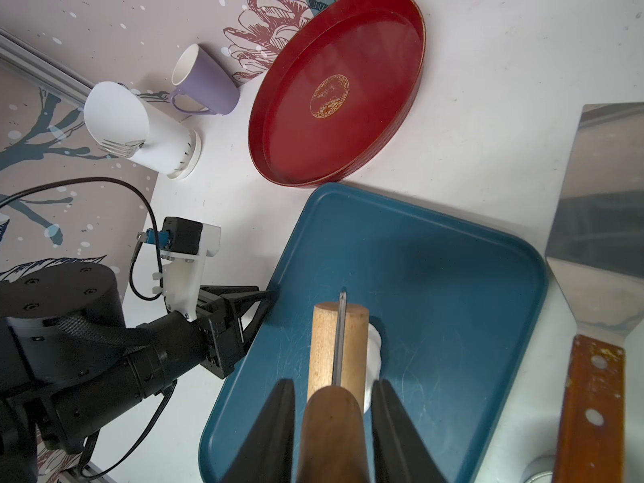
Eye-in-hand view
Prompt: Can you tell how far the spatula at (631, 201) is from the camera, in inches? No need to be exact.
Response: 8 inches.

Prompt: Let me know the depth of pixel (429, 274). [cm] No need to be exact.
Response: Pixel (429, 274) sits about 26 centimetres away.

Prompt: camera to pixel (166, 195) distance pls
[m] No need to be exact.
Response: The depth is 0.65 metres.

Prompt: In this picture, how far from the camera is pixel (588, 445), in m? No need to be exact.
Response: 0.13 metres, roughly.

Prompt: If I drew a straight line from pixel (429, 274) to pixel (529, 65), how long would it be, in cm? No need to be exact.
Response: roughly 22 centimetres

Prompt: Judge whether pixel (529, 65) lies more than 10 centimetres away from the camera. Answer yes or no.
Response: Yes.

